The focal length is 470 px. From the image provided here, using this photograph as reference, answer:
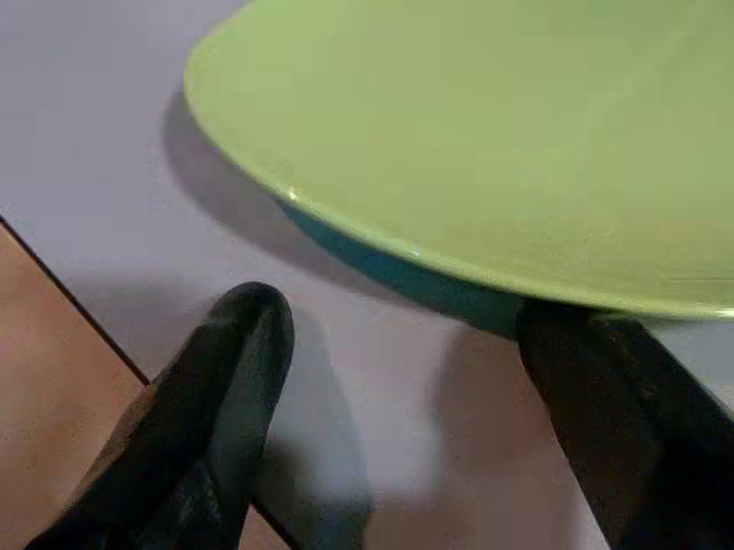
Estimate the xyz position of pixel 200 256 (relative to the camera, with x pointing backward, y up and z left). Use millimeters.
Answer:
(-116, 3, 42)

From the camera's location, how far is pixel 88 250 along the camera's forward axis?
0.116 meters

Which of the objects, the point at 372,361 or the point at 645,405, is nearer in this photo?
the point at 645,405

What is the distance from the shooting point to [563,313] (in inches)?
3.26

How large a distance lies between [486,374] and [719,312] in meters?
0.043

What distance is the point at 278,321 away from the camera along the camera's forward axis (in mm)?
94

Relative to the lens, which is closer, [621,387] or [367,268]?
[621,387]

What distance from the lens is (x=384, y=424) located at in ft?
0.316

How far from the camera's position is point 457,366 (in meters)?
0.101

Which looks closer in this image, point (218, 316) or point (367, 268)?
point (218, 316)

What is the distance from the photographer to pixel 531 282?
0.262ft

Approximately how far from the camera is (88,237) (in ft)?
0.387

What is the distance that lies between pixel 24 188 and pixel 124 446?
101mm

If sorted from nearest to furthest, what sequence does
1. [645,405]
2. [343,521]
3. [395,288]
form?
[645,405] < [343,521] < [395,288]

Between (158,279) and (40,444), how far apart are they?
1.63 inches

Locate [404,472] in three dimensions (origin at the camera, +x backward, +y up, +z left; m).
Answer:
(-0.092, -0.041, -0.008)

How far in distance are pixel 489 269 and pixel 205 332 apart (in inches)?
2.00

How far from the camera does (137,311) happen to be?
0.107m

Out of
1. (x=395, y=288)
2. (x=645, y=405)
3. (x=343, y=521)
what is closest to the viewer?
(x=645, y=405)

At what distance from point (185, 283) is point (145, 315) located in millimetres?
12

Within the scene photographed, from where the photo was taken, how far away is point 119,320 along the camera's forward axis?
10.6 centimetres

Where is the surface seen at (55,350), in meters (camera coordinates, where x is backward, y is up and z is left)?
(-0.103, -0.018, 0.070)
